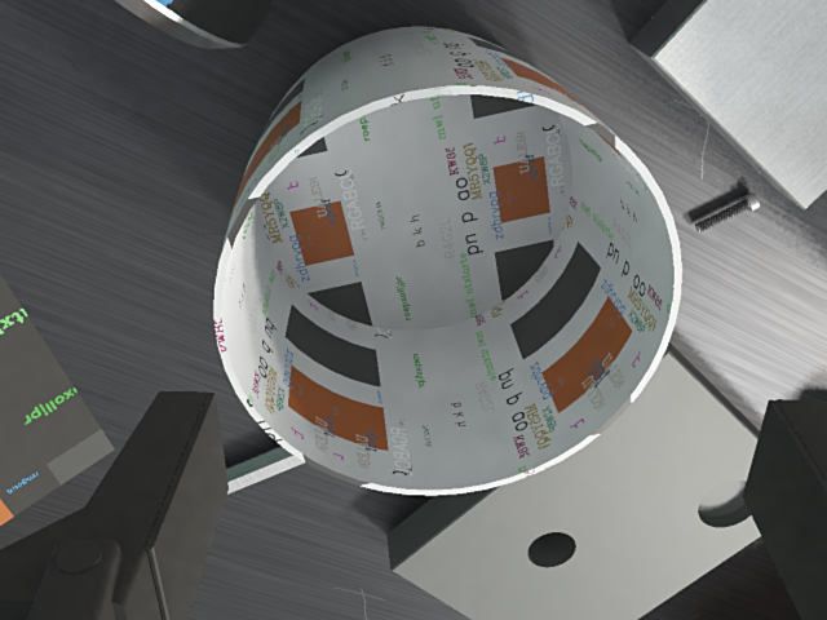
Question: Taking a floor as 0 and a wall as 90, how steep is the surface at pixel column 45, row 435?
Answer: 33°

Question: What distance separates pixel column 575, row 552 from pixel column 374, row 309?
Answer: 10.9 centimetres

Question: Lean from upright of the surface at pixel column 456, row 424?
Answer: 1°

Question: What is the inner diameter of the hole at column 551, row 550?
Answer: 1.6 centimetres

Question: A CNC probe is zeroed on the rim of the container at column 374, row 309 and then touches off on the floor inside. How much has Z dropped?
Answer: 6.0 centimetres

